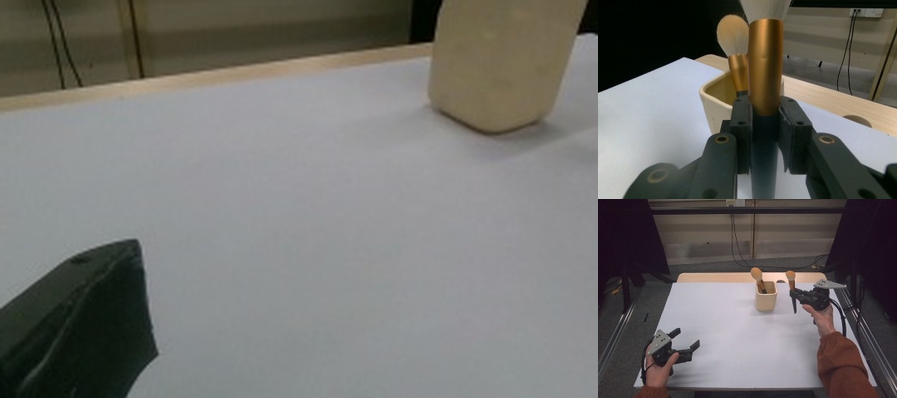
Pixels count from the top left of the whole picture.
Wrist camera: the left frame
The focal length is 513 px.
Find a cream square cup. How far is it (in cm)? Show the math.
Position in the image: (504, 41)
Edges: (437, 21), (565, 62)
Apparent size = √((565 − 437)² + (62 − 21)²) = 134 px
Real size ≈ 9.7 cm
Depth = focal length × real size ÷ apparent size = 513 × 9.7 ÷ 134 = 37.1 cm
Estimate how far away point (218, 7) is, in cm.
149.9
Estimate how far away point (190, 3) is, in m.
1.449
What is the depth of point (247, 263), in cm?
24.6
